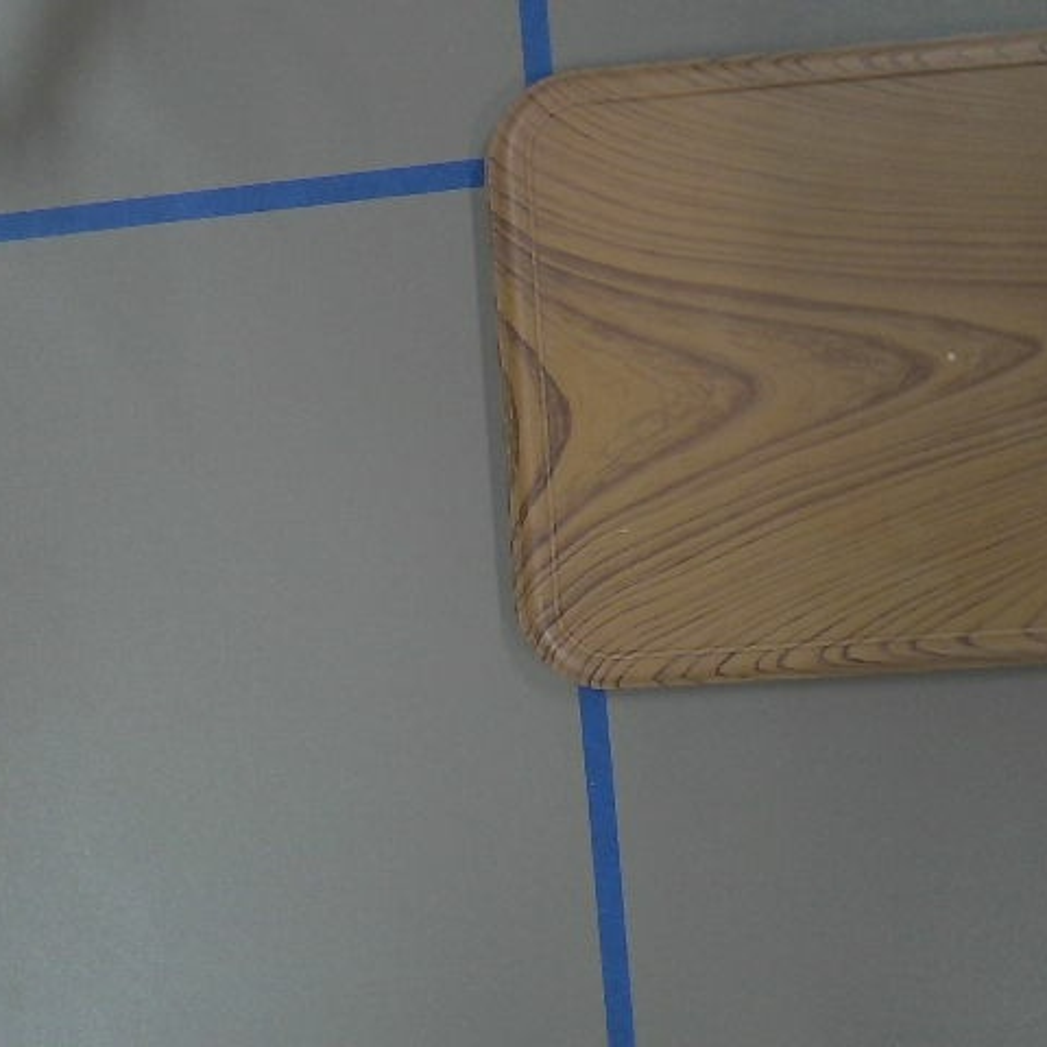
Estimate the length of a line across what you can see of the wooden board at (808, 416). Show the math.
Real size ≈ 21.4 cm
Edges: (786, 56), (825, 672)
Size in pixels = √((825 − 786)² + (672 − 56)²) = 617 px
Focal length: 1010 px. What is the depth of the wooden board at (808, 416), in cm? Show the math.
Distance from the camera = focal length × real size ÷ size in pixels = 1010 × 21.4 ÷ 617 = 35.0 cm
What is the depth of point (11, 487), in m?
0.39
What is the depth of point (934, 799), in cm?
36.8
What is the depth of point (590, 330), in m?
0.36
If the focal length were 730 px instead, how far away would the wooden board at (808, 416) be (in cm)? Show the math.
Distance from the camera = focal length × real size ÷ size in pixels = 730 × 21.4 ÷ 617 = 25.3 cm
